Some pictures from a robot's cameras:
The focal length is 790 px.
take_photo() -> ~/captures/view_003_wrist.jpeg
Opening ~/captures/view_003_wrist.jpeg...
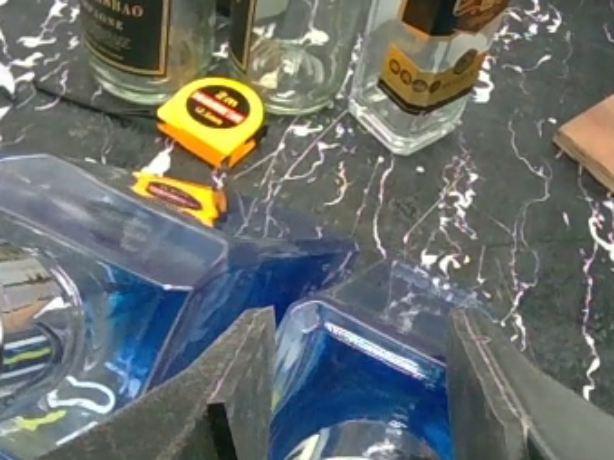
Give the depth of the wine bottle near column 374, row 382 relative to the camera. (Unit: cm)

14.8

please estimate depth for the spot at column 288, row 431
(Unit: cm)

14.4

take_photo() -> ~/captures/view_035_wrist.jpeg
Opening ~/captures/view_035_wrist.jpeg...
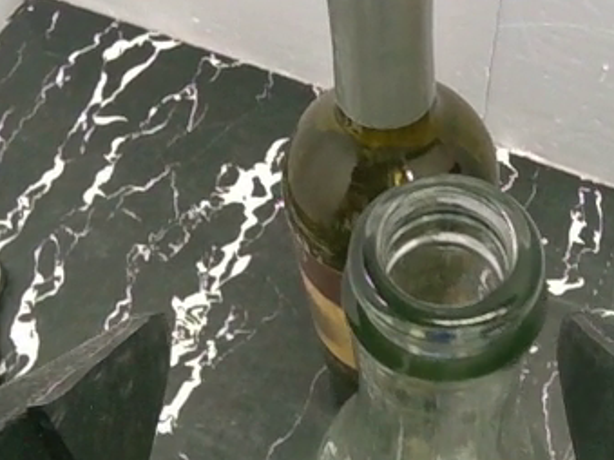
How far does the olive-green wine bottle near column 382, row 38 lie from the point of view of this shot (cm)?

19.5

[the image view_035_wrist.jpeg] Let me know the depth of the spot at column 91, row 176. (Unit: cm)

51.5

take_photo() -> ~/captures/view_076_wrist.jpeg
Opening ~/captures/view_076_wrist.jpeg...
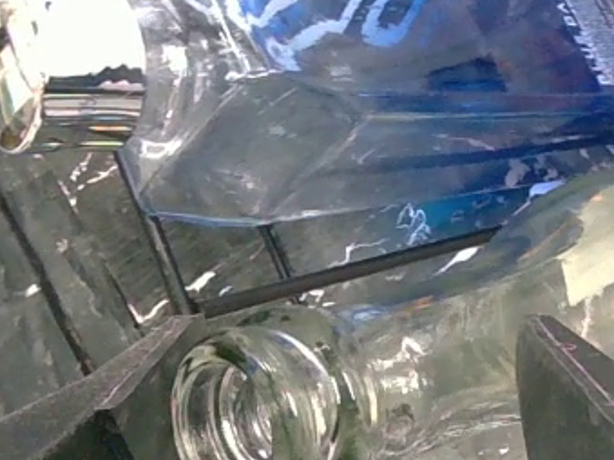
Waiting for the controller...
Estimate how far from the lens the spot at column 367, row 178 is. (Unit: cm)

21.2

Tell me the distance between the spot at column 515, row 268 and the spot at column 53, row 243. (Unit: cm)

29.6

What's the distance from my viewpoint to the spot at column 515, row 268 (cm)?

20.0

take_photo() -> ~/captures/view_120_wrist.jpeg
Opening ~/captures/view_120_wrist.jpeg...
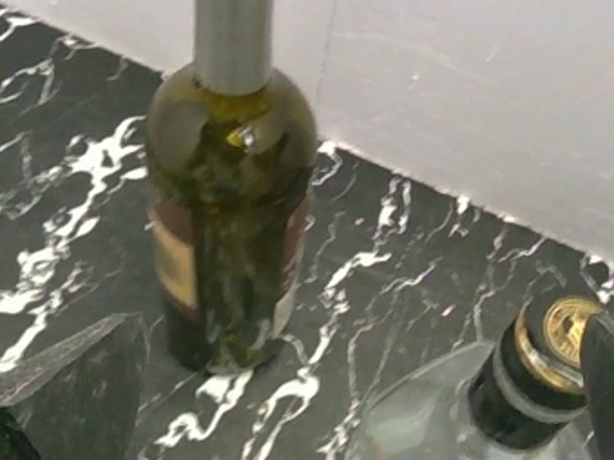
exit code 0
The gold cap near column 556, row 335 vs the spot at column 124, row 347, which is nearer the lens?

spot at column 124, row 347

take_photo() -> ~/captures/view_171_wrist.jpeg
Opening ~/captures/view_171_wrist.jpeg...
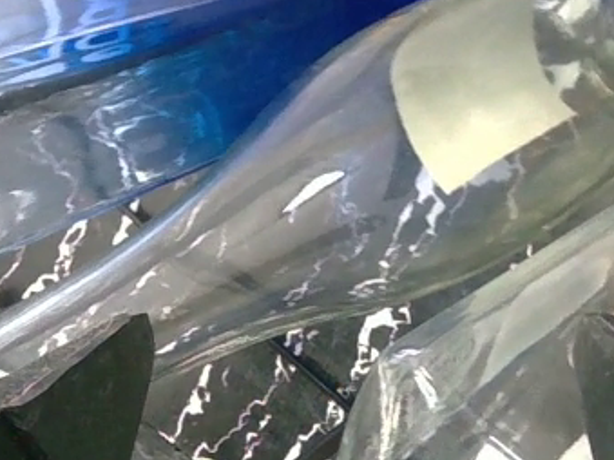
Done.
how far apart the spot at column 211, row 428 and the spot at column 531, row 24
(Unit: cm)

26.1

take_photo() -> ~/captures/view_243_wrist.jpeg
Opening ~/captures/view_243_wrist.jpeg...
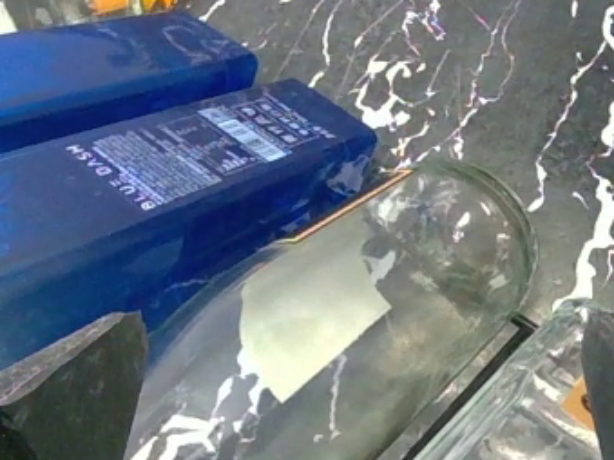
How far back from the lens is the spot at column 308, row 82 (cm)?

43.1

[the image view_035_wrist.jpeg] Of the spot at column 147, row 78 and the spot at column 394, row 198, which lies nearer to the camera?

spot at column 394, row 198

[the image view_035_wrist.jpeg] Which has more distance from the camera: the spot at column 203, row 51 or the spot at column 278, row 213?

spot at column 203, row 51

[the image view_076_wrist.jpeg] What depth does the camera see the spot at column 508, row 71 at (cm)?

21.0

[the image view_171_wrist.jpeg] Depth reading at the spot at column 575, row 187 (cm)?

22.8

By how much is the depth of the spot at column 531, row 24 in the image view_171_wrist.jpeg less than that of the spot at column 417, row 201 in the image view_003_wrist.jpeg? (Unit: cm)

27.1

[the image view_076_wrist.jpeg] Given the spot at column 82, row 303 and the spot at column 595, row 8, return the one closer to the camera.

spot at column 595, row 8

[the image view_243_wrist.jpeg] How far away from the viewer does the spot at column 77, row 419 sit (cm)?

11.8

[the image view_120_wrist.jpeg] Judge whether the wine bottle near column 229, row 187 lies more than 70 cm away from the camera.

no

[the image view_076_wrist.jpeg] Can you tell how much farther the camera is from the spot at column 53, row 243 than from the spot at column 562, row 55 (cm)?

19.5

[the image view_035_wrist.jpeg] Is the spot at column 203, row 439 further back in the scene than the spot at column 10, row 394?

yes

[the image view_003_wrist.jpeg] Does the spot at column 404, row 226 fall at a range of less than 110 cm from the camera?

yes

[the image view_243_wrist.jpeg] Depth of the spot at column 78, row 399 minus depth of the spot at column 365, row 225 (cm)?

-16.2

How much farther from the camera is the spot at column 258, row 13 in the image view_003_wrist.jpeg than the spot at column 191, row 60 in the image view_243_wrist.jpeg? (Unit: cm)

9.8

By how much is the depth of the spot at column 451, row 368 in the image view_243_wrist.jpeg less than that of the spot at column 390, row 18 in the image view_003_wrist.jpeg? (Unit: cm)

17.5

